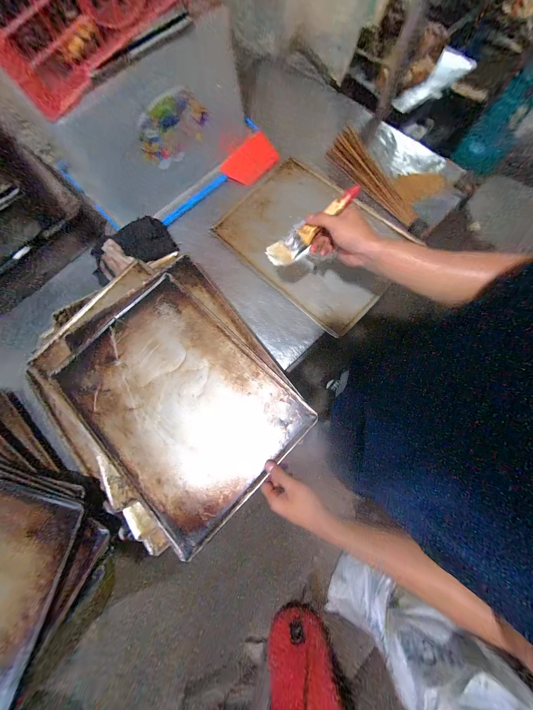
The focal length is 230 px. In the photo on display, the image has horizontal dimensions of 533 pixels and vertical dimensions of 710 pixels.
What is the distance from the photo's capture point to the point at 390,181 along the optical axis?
616mm

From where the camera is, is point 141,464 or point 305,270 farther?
point 305,270

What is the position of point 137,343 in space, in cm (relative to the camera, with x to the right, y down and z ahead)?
(-27.4, -2.4, 49.3)

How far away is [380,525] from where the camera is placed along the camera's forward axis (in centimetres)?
35.9

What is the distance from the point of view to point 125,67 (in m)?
0.43

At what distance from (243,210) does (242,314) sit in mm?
308

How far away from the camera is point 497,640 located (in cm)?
26.2

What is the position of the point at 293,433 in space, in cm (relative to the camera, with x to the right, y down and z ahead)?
(5.1, 14.5, 43.2)

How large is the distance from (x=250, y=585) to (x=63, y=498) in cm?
106.1

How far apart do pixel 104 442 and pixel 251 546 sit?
3.779 feet

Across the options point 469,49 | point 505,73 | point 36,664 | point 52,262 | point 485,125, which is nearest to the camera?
point 36,664

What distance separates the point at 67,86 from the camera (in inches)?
15.95

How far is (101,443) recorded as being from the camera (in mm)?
445

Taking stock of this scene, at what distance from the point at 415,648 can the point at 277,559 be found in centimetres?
67.8

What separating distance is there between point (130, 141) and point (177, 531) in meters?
0.78

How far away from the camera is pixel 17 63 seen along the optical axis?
36.1 cm

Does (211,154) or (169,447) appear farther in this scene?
(211,154)

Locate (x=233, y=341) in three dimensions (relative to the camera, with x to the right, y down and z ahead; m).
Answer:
(-0.067, -0.028, 0.482)

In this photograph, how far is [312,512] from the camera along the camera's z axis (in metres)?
0.37

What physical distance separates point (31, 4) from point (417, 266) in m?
0.69

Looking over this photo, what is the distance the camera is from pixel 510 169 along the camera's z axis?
142.0 centimetres

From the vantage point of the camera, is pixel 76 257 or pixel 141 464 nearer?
pixel 141 464

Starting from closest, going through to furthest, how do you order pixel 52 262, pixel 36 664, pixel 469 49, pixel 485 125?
pixel 36 664 → pixel 52 262 → pixel 469 49 → pixel 485 125
